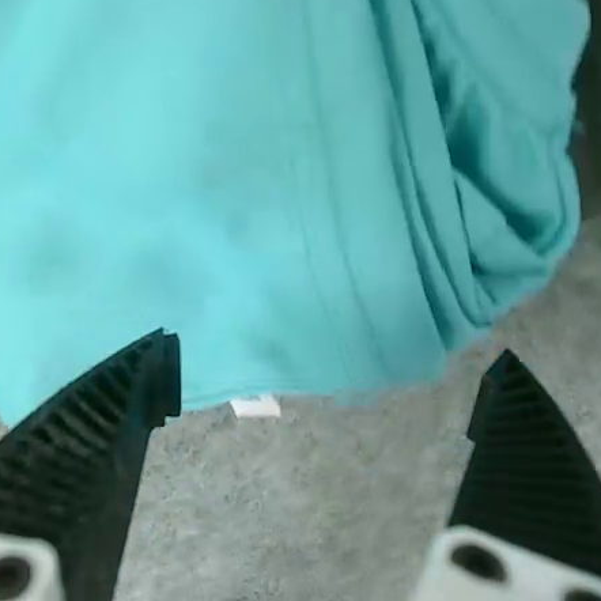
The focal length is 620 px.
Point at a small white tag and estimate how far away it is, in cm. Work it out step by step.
Pixel: (257, 408)
Edge pixels: (232, 409), (279, 405)
Span in the image = √((279 − 232)² + (409 − 405)²) = 47 px
True span ≈ 1.7 cm
Distance from the camera = focal length × true span ÷ span in the image = 620 × 1.7 ÷ 47 = 22.4 cm
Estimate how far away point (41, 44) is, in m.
0.16
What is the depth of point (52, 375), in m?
0.22
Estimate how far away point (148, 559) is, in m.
0.26
